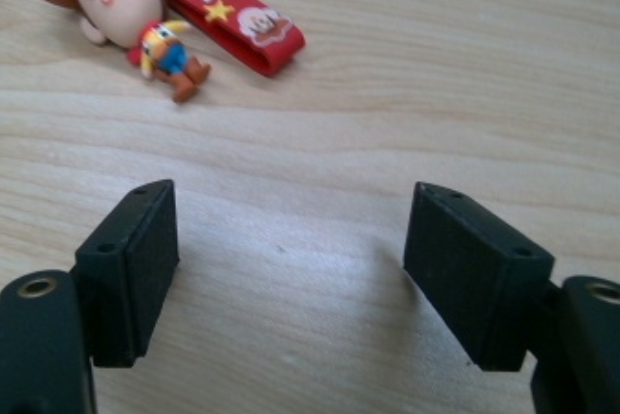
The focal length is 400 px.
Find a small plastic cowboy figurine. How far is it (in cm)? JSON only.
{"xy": [163, 61], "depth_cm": 13.0}
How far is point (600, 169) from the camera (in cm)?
12.9
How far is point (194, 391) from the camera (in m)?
0.095
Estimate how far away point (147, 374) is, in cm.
9.6
